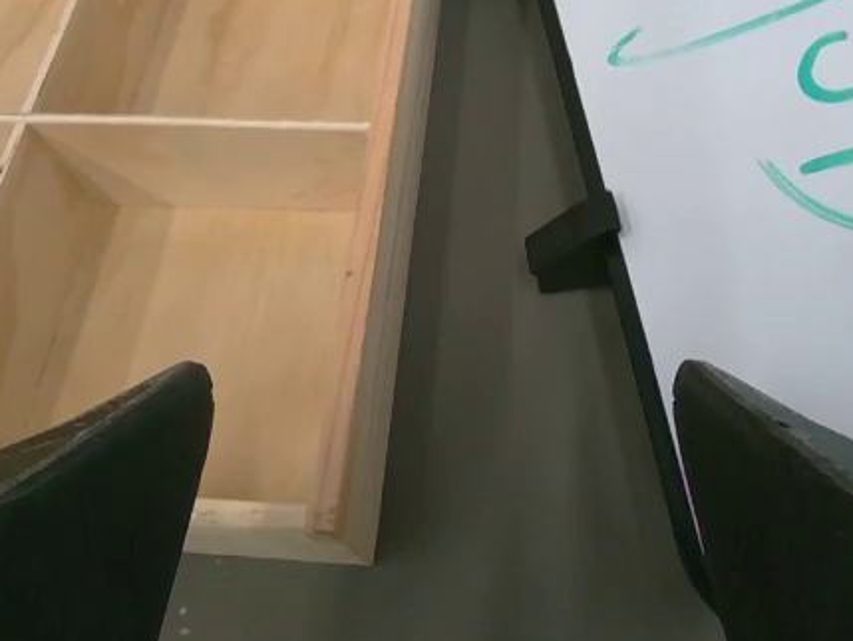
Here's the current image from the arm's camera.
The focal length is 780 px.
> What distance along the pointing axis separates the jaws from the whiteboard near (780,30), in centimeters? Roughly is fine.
Approx. 10 cm
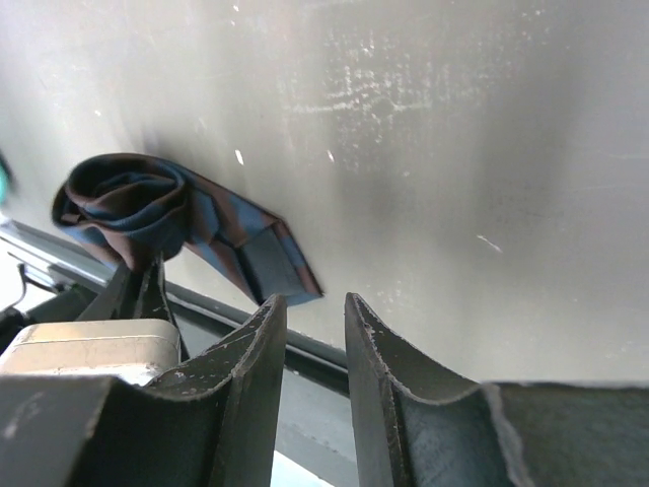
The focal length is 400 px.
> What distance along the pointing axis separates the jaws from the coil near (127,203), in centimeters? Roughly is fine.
Approx. 8 cm
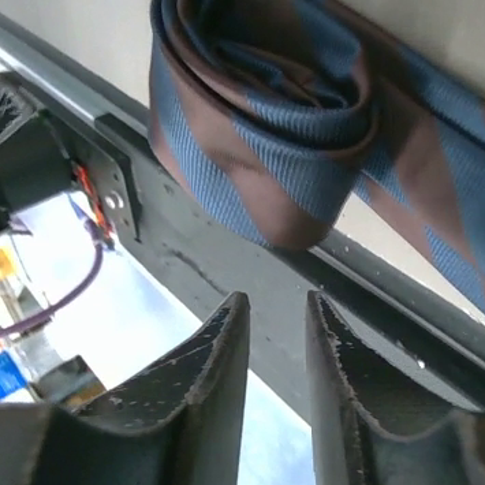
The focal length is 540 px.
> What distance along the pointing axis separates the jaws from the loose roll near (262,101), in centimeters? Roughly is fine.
Approx. 3 cm
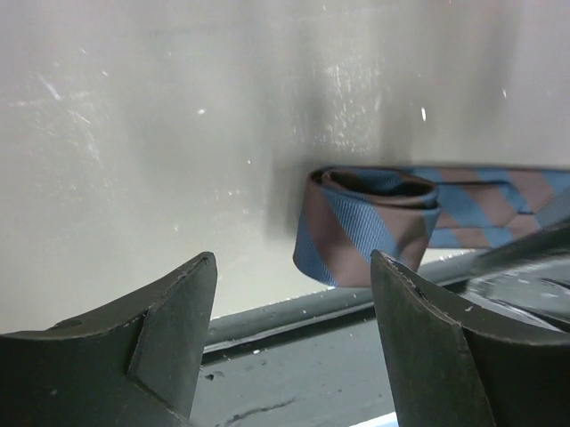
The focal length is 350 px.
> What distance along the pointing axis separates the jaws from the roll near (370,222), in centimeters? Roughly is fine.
Approx. 4 cm
